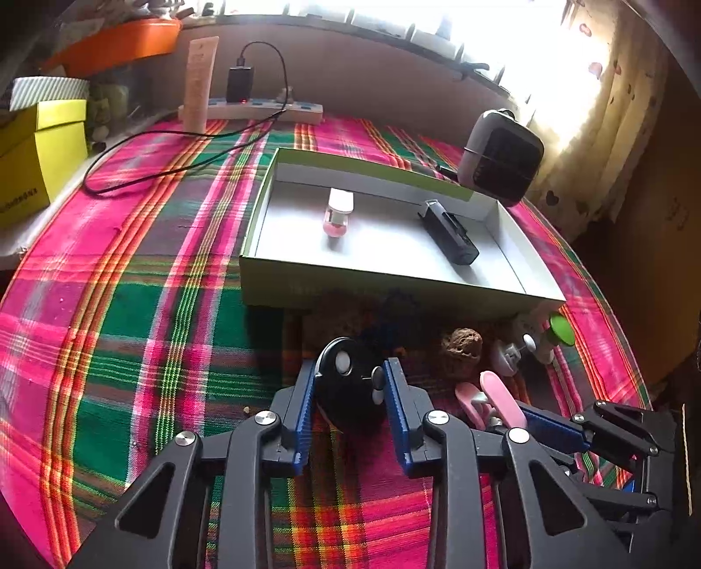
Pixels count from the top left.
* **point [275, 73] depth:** 40.6 centimeters
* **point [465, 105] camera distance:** 51.2 centimeters
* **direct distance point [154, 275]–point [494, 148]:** 39.7 centimeters
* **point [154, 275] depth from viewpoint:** 13.7 centimeters
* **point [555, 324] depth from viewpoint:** 16.0 centimeters
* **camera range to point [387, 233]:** 21.4 centimeters
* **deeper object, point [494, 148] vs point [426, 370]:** Point [494, 148]
